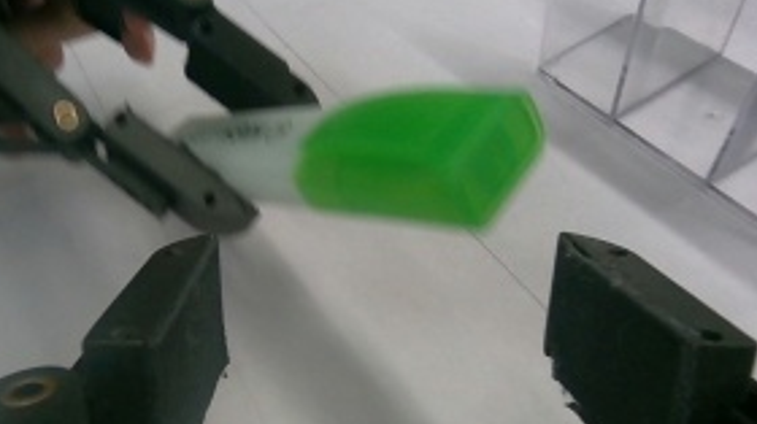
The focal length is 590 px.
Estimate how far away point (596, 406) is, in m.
0.09
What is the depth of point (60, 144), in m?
0.13
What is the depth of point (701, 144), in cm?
20.7
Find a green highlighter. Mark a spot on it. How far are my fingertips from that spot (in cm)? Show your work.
Where the fingertips would meet: at (380, 276), depth ≈ 11.2 cm
Green highlighter: at (333, 171), depth ≈ 11.2 cm
Forward = object depth - fingertip depth = 11.2 - 11.2 = 0.0 cm
Right of the fingertips ≈ -0.9 cm
Down from the fingertips ≈ -2.0 cm
Distance = √(forward² + right² + down²) = √(0.0² + (-0.9)² + (-2.0)²) = 2.2 cm
